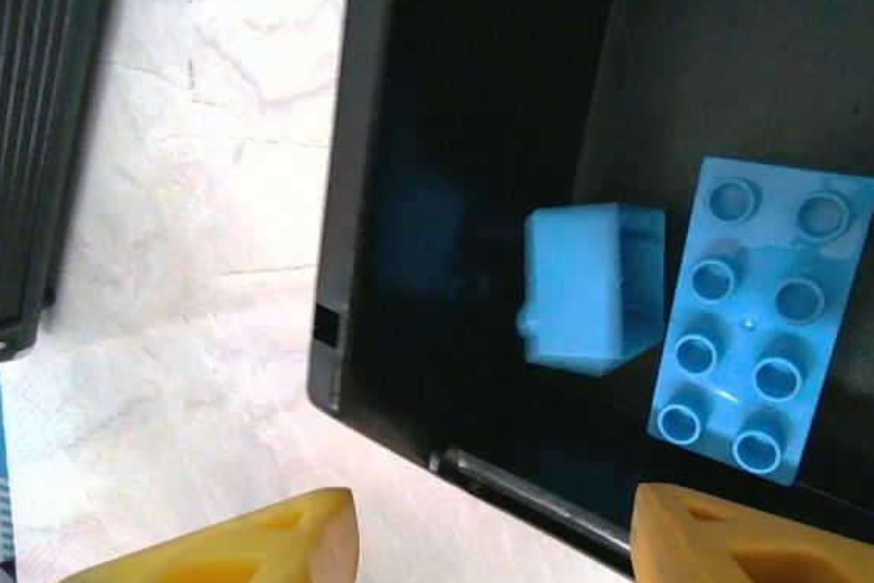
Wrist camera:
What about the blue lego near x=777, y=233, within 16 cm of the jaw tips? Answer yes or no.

yes

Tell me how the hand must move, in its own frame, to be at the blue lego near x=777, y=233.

right: 5.5 cm; up: 3.1 cm; forward: 4.1 cm

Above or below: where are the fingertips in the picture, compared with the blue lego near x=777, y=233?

below

